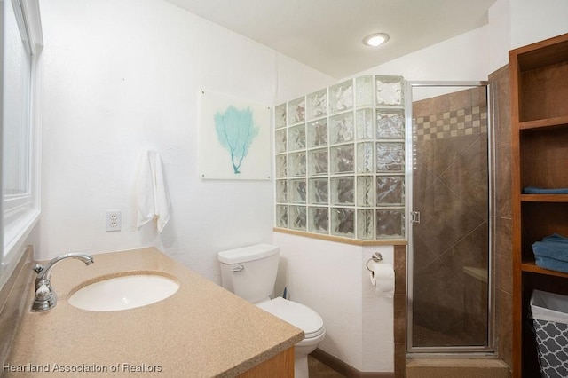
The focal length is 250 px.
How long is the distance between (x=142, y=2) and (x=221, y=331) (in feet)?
5.96

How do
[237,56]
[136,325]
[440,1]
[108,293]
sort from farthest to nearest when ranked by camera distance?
[237,56]
[440,1]
[108,293]
[136,325]

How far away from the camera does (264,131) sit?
2.05 meters

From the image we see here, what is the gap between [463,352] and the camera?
1.58 metres

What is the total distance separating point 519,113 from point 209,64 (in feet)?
6.11

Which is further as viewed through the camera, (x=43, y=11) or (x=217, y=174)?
(x=217, y=174)

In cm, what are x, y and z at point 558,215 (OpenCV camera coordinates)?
(146, 14, 136)

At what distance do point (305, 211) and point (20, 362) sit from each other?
5.15 ft

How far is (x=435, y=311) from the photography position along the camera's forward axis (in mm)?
1782

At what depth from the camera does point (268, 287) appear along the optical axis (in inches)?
70.1

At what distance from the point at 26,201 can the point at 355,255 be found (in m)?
1.56

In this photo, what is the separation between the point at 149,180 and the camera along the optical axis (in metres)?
1.42

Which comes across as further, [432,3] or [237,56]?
[237,56]

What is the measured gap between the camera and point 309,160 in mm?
1880

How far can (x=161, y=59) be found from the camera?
1.56 metres

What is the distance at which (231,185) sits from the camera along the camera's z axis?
1869 millimetres

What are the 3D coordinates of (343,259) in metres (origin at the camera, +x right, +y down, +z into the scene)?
(0.38, 0.45, 1.63)

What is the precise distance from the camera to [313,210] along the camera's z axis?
1.86 meters

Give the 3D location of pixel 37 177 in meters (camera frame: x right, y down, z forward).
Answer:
(-1.12, -0.05, 1.15)

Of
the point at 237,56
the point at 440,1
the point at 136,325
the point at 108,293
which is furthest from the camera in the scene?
the point at 237,56

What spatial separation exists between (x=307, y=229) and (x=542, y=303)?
1.35 m

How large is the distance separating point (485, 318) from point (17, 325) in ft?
7.35
